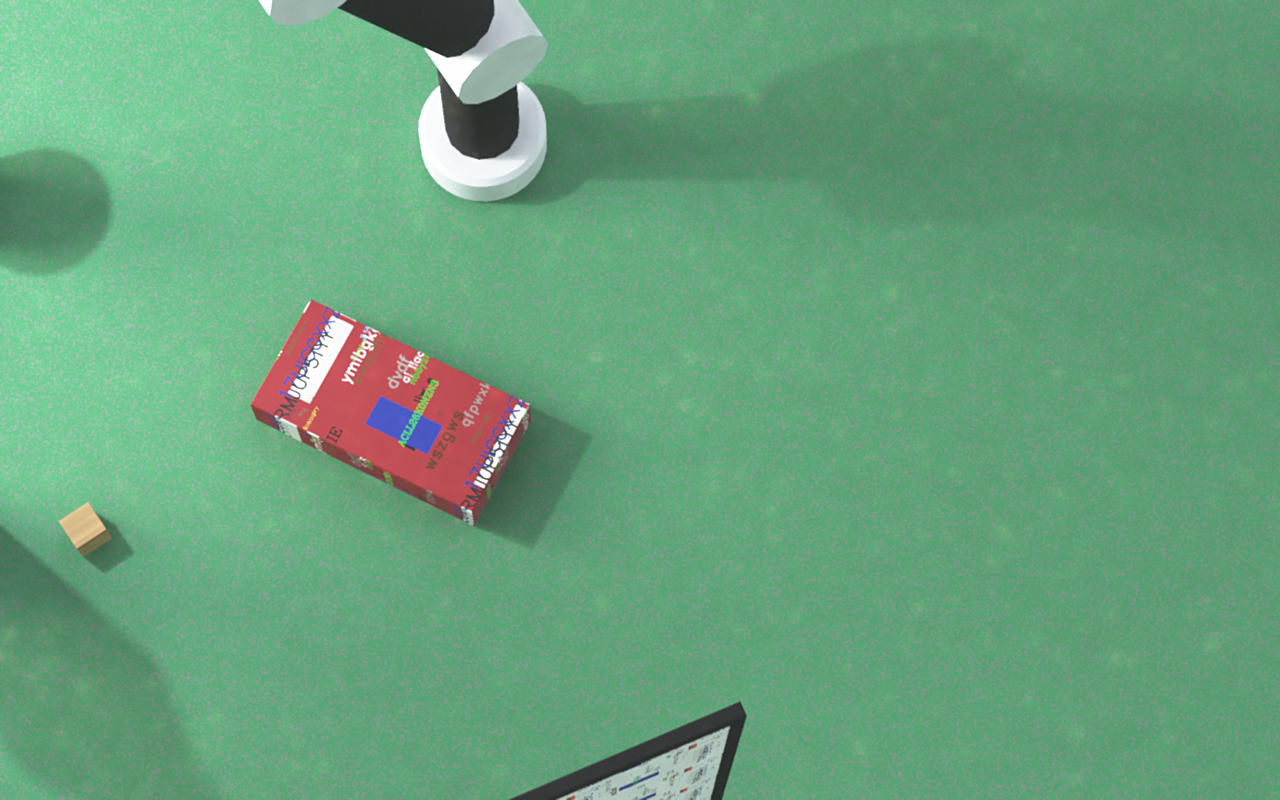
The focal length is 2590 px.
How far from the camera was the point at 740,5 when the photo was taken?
189.3 centimetres

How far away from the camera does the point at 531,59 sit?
65.97 inches

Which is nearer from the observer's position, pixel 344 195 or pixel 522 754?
pixel 522 754

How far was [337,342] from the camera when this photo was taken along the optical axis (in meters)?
1.77

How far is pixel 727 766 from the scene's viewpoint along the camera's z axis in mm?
1409

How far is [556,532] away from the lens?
176.7 cm

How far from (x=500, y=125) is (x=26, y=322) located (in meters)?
0.36

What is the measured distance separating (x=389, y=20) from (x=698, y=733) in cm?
50.2

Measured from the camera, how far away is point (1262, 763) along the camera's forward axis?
1727mm

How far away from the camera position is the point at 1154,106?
1.87 metres

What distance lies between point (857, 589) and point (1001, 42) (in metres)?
0.43

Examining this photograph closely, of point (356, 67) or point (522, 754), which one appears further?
point (356, 67)

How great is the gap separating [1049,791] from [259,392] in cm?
59.5

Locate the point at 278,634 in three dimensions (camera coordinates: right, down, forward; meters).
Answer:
(-0.244, 0.158, 1.742)

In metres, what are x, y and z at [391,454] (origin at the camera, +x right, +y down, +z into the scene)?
(-0.168, 0.037, 1.745)

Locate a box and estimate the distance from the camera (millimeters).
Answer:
(392, 412), 1754 millimeters

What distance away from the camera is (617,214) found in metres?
1.84
